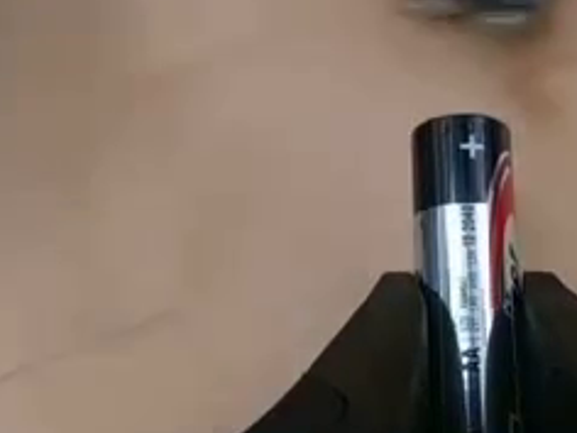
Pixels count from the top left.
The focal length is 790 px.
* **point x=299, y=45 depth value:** 14.8 centimeters
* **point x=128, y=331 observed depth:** 14.9 centimeters
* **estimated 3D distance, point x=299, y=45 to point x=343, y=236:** 3.7 centimeters
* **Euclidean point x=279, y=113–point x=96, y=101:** 3.8 centimeters
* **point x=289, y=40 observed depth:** 14.9 centimeters
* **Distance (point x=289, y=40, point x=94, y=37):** 4.1 centimeters
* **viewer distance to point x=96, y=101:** 16.0 centimeters
